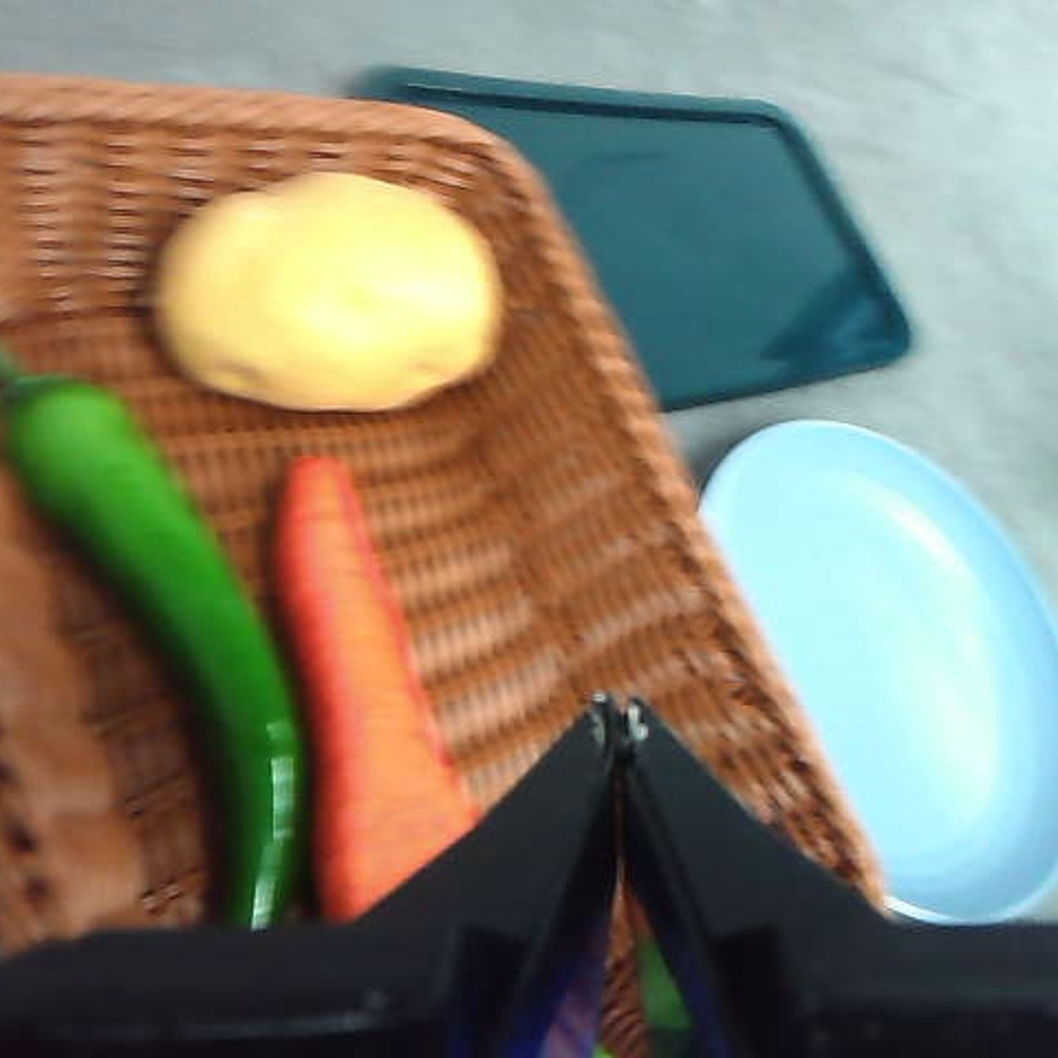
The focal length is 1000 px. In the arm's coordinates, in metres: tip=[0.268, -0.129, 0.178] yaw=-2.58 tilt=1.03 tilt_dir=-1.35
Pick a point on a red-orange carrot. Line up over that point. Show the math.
Red-orange carrot: at (353, 686)
Spot straight below the gripper: (295, 984)
Gap right in the picture ≈ -0.007 m (measured parallel to the ground, though from here the point appears right of the landing spot)
Gap up in the picture ≈ 0.061 m
Picture right, in the arm's axes = (cos(yaw), sin(yaw)) = (cos(-2.58), sin(-2.58)) = (-0.846, -0.533)
Picture up, in the arm's axes = (-sin(yaw), cos(yaw)) = (0.533, -0.846)
Move = gap right × picture right + gap up × picture up = -0.007 × (-0.846, -0.533) + 0.061 × (0.533, -0.846) = (0.038, -0.048) m
New position = tip + move = (0.268, -0.129) + (0.038, -0.048) = (0.306, -0.177) m
Distance to move = √(0.038² + (-0.048)²) = 0.061 m
Lined up already (within 0.02 m)? 0.061 ≥ 0.02, so no
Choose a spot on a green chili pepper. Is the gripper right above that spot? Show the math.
Green chili pepper: at (162, 587)
Spot straight below the gripper: (295, 984)
Gap right in the picture ≈ -0.055 m
Gap up in the picture ≈ 0.076 m
Picture right, in the arm's axes = (cos(yaw), sin(yaw)) = (cos(-2.58), sin(-2.58)) = (-0.846, -0.533)
Picture up, in the arm's axes = (-sin(yaw), cos(yaw)) = (0.533, -0.846)
Move = gap right × picture right + gap up × picture up = -0.055 × (-0.846, -0.533) + 0.076 × (0.533, -0.846) = (0.087, -0.035) m
New position = tip + move = (0.268, -0.129) + (0.087, -0.035) = (0.355, -0.164) m
Distance to move = √(0.087² + (-0.035)²) = 0.094 m
Lined up (within 0.02 m)? 0.094 ≥ 0.02, so no
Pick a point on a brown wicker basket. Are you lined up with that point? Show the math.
Brown wicker basket: at (560, 552)
Spot straight below the gripper: (295, 984)
Gap right in the picture ≈ 0.055 m
Gap up in the picture ≈ 0.127 m
Picture right, in the arm's axes = (cos(yaw), sin(yaw)) = (cos(-2.58), sin(-2.58)) = (-0.846, -0.533)
Picture up, in the arm's axes = (-sin(yaw), cos(yaw)) = (0.533, -0.846)
Move = gap right × picture right + gap up × picture up = 0.055 × (-0.846, -0.533) + 0.127 × (0.533, -0.846) = (0.021, -0.137) m
New position = tip + move = (0.268, -0.129) + (0.021, -0.137) = (0.289, -0.266) m
Distance to move = √(0.021² + (-0.137)²) = 0.139 m
Lined up (within 0.02 m)? 0.139 ≥ 0.02, so no
